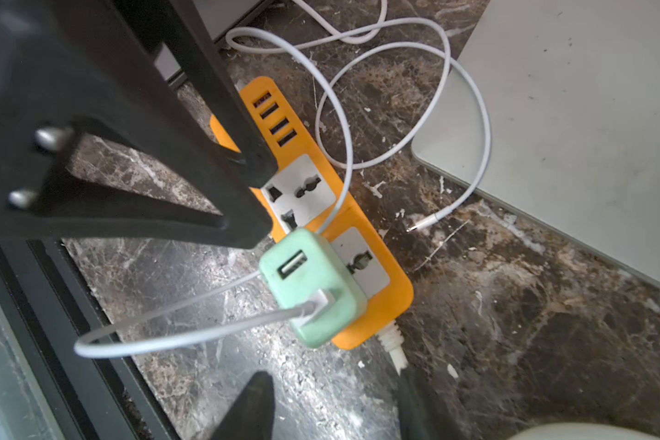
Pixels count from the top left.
The marble sideways from the fingers: how far, in cm? Roughly is fine.
Something like 11 centimeters right.
The orange power strip, left of the hand or right of it?
I'd say left.
Along the gripper's axis, how far is the marble ahead of the jaws, in cm? Roughly is fine.
Estimated 6 centimeters.
